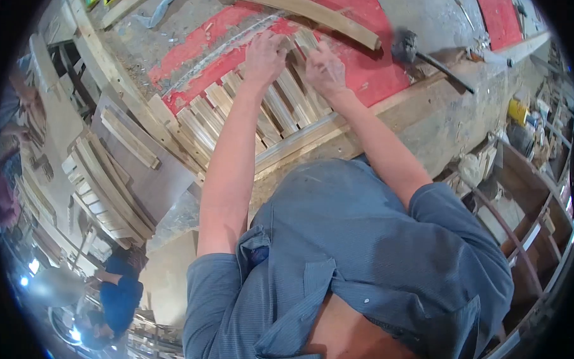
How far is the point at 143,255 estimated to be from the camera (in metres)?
0.841

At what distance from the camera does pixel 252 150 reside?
33.6cm

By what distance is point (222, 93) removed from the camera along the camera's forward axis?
1.384 feet

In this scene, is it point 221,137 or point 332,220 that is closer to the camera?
point 332,220

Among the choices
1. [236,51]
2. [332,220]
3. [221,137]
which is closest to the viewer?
[332,220]

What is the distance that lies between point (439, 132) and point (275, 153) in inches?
67.29

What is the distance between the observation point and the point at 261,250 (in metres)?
0.259

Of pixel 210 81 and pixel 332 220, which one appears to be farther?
pixel 210 81

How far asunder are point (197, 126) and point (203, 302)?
0.417m

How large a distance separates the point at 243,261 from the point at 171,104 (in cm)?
43.4

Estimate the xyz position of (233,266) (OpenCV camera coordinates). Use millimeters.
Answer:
(-73, 119, 238)

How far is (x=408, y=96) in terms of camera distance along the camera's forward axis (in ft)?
1.412

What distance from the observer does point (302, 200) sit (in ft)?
0.967

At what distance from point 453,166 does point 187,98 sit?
2.708 metres

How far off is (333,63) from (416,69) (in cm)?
32.3

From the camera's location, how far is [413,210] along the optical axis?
26.5cm

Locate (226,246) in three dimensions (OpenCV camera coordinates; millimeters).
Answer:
(-87, 95, 256)

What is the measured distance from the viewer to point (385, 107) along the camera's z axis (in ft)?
1.492

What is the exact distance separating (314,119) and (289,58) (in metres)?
0.172

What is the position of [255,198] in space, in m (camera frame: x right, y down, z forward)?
(-0.096, 0.056, 0.580)

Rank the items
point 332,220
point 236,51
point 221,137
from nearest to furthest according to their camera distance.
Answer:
point 332,220, point 221,137, point 236,51

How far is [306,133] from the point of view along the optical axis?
19.98 inches
